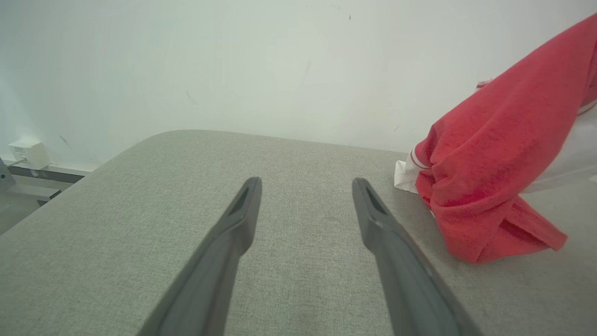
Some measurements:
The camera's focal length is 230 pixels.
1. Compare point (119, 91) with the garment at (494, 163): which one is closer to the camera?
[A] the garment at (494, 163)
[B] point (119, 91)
A
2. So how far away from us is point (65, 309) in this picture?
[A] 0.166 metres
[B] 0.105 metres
A
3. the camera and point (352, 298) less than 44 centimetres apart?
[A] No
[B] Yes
B
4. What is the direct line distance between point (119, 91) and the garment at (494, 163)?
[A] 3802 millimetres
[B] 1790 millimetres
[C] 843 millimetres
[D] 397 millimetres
C
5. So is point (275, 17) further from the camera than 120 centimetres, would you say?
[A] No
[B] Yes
A
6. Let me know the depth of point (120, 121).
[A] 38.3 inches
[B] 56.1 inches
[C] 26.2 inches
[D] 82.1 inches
C
